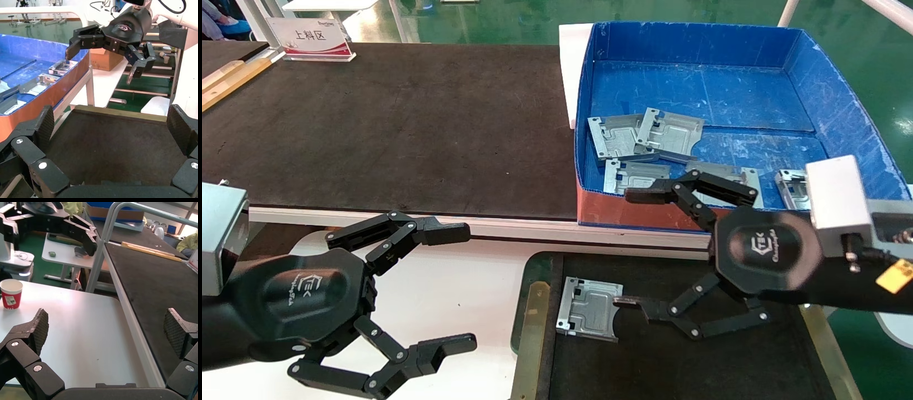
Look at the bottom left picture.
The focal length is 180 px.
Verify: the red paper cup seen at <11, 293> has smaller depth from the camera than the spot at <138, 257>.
yes
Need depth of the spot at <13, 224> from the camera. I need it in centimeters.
21.7 cm
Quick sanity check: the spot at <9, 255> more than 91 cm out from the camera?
yes
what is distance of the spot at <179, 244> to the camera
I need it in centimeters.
402.8 cm
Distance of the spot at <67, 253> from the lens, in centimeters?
140.0 cm
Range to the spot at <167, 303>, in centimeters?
62.3 cm
